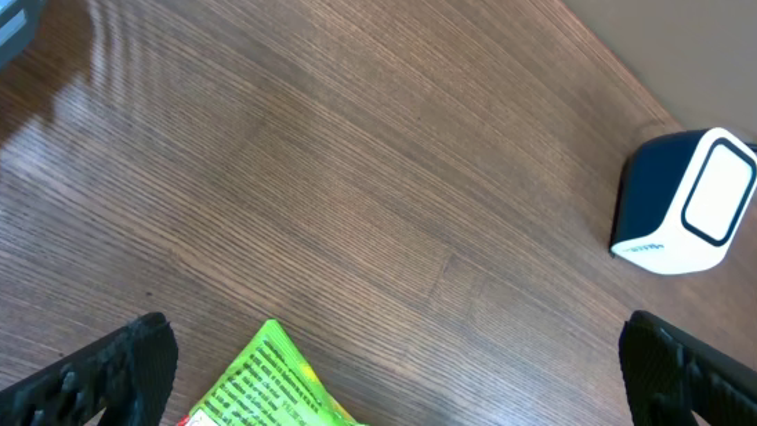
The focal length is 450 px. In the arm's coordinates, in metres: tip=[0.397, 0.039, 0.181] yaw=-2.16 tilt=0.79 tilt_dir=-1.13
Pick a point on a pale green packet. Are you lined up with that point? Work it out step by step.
Pale green packet: pixel (268, 392)
Going straight down, the gripper lands at: (247, 292)
Offset right in the picture ≈ 0.009 m
Offset up in the picture ≈ -0.049 m
Picture right, in the arm's axes = (cos(yaw), sin(yaw)) = (cos(-2.16), sin(-2.16)) = (-0.556, -0.831)
Picture up, in the arm's axes = (-sin(yaw), cos(yaw)) = (0.831, -0.556)
Move = offset right × picture right + offset up × picture up = 0.009 × (-0.556, -0.831) + (-0.049) × (0.831, -0.556) = (-0.046, 0.020) m
Goal = tip + move = (0.397, 0.039) + (-0.046, 0.020) = (0.351, 0.059) m
Length of the move = √((-0.046)² + 0.020²) = 0.050 m
Lined up (within 0.02 m)? 0.050 ≥ 0.02, so no
